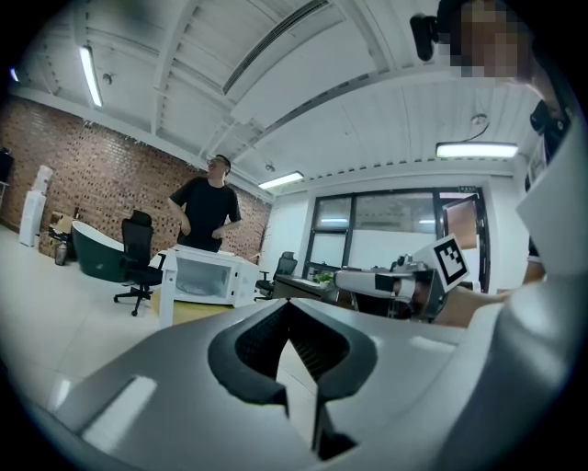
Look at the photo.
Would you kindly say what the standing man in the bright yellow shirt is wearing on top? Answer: His shirt is black, not yellow.
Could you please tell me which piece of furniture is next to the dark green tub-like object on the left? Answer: A black office chair
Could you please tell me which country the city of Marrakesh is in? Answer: Marrakesh is in Morocco.
Is the point at column 255, row 247 further back in the scene than the microwave located at column 207, row 279? Answer: yes
The point at column 227, row 199 is how far from the camera? Answer: 1.20 metres
Could you estimate how far the point at column 374, row 149 is from the camera? Answer: 1.88 metres
Camera distance of the point at column 370, row 242? Answer: 2.50 metres
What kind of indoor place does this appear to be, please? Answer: An office or workshop space
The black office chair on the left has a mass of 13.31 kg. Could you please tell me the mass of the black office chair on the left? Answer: 13.31 kg
